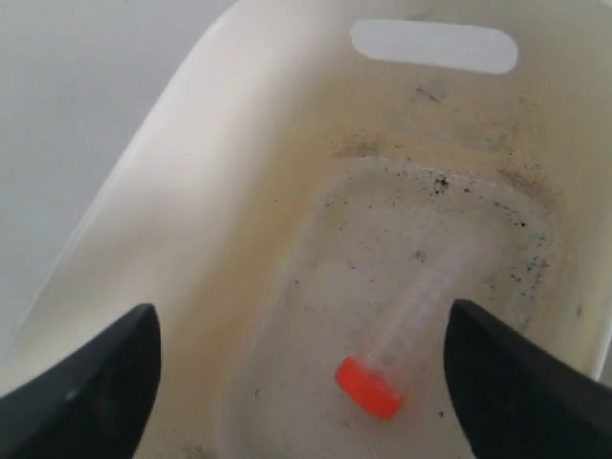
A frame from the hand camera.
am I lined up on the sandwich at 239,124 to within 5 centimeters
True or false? I don't see a sandwich.
